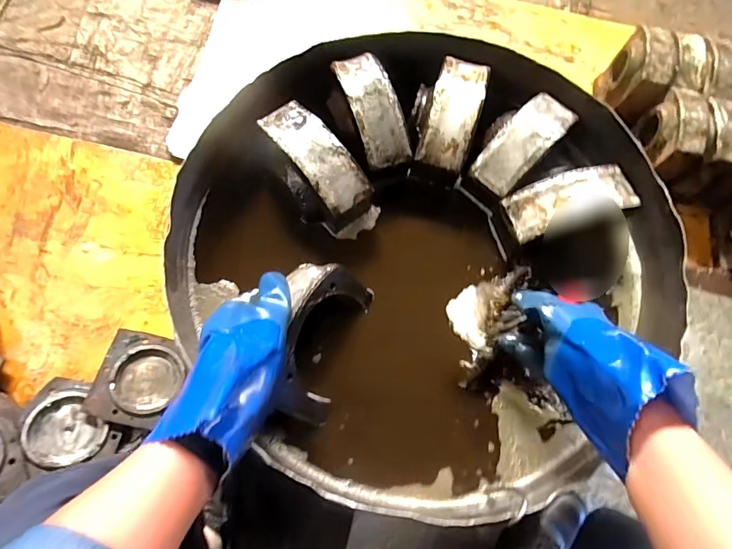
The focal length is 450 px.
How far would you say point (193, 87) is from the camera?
1.077m

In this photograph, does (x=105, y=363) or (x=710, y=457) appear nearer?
(x=710, y=457)

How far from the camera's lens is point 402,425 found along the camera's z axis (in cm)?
51.6

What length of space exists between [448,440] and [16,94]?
4.180 ft

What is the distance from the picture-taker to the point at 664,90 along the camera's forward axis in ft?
3.098

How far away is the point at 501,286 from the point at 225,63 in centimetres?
93.1

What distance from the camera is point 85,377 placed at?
0.853m

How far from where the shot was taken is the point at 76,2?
3.931ft

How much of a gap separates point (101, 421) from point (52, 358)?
8.00 inches

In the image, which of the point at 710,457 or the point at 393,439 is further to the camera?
the point at 393,439

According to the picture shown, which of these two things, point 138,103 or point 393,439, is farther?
point 138,103

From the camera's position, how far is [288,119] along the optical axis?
554 millimetres

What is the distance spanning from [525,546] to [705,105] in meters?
0.913

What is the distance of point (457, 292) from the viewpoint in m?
0.564

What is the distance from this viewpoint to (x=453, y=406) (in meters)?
0.524

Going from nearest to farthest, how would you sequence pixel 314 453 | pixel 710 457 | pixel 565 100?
1. pixel 710 457
2. pixel 314 453
3. pixel 565 100

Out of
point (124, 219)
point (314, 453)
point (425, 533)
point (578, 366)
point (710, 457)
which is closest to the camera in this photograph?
point (710, 457)

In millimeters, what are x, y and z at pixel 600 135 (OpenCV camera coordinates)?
(313, -185, 597)

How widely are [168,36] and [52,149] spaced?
0.402 metres

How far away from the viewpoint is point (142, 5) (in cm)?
118.3

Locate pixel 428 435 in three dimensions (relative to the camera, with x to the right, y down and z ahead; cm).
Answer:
(7.2, 18.6, 51.4)

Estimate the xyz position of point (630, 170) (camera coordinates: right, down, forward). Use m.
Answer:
(0.340, -0.134, 0.577)

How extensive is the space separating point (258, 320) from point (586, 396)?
0.982ft
